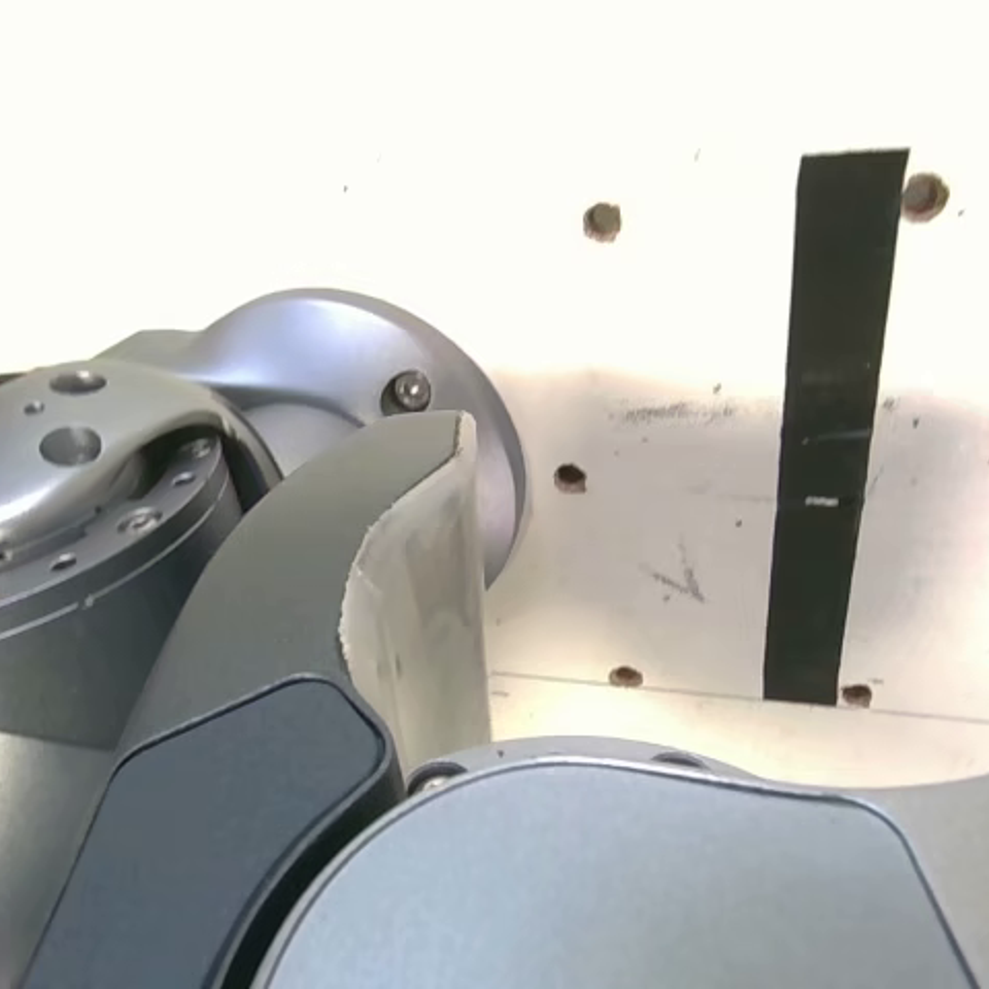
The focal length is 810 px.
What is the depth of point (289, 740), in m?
0.069
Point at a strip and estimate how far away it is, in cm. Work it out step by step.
Position in the image: (837, 413)
Endpoints: (784, 417), (872, 429)
Apparent span = sqrt((872 - 784)^2 + (429 - 417)^2) = 89 px
Physical span ≈ 2.0 cm
Distance from the camera = focal length * physical span / apparent span = 810 * 2.0 / 89 = 18.2 cm
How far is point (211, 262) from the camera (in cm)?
21.2
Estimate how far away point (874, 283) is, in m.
0.173
